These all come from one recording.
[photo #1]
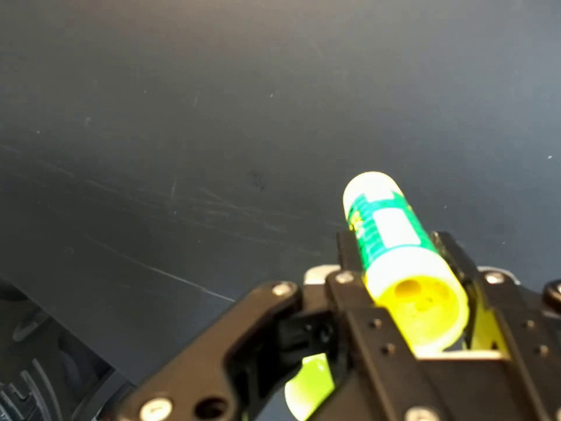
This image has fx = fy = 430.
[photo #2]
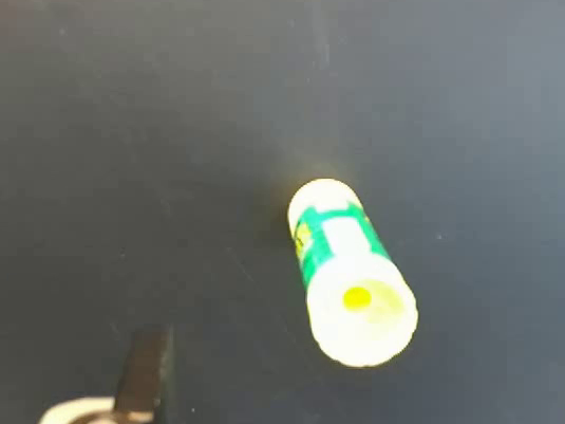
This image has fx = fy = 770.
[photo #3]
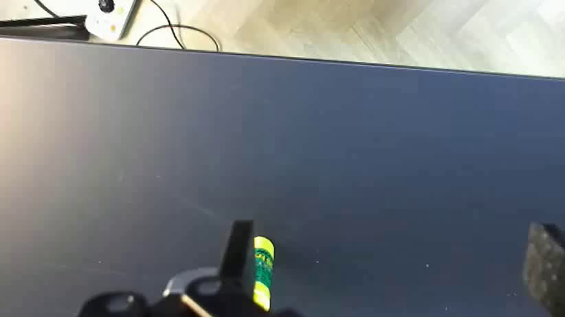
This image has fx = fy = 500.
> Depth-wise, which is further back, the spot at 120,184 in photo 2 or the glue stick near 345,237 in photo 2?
Farther: the spot at 120,184 in photo 2
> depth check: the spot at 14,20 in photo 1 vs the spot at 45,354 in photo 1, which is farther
The spot at 45,354 in photo 1 is more distant.
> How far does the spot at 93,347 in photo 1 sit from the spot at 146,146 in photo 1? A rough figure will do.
Just about 24 centimeters.
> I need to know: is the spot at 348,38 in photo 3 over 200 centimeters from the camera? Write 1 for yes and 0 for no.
0
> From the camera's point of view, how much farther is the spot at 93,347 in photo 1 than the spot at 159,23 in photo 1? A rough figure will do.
My estimate is 12 centimeters.
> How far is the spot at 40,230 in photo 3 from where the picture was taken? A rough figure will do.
Its depth is about 54 centimeters.
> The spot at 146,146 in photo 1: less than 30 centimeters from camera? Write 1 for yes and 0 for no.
0
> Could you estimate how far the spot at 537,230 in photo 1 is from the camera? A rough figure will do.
Close to 37 centimeters.
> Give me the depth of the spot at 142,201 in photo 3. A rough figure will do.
Roughly 53 centimeters.
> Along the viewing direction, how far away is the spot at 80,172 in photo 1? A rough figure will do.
42 centimeters from the camera.
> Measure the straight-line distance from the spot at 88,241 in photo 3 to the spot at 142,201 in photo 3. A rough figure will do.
Approximately 8 centimeters.
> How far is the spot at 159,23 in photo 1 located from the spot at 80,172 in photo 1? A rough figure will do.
Around 16 centimeters.
